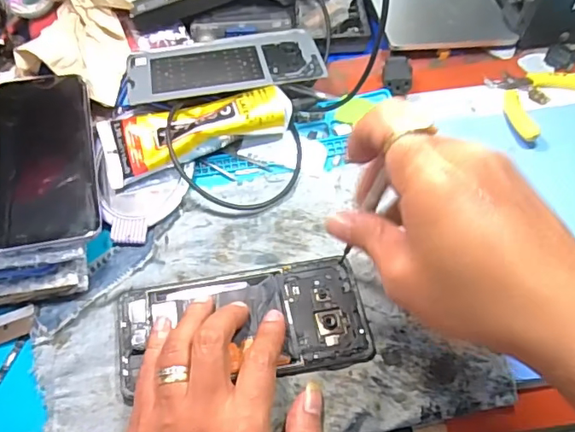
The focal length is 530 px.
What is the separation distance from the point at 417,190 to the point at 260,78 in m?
0.22

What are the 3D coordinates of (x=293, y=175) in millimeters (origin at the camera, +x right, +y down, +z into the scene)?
(4, -31, 407)

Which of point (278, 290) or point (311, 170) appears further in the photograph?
point (311, 170)

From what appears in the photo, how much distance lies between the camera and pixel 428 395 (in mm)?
324

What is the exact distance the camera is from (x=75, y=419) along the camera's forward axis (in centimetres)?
31.1

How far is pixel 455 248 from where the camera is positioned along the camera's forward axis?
0.764ft

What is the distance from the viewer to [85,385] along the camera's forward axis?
0.32 m

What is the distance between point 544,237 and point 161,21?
0.35 metres

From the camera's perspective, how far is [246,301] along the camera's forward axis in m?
0.35

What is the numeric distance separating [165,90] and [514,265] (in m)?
0.29

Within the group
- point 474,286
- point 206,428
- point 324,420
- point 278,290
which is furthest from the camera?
point 278,290

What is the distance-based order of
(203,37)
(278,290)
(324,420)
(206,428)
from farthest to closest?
(203,37) → (278,290) → (324,420) → (206,428)

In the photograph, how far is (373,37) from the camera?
48.8 centimetres

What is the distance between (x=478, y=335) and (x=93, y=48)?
1.203 ft

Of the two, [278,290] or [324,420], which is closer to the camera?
[324,420]

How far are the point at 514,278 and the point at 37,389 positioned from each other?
0.919 ft

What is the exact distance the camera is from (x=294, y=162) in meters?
0.41

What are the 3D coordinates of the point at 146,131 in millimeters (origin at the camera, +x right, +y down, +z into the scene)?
(-109, -65, 400)

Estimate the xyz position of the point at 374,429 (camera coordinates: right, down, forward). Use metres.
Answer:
(0.052, 0.128, 0.318)

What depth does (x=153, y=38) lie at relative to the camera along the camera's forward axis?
17.88 inches

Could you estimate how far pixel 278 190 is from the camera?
15.88 inches

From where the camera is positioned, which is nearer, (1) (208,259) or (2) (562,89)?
(1) (208,259)

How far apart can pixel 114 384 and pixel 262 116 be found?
0.707 ft
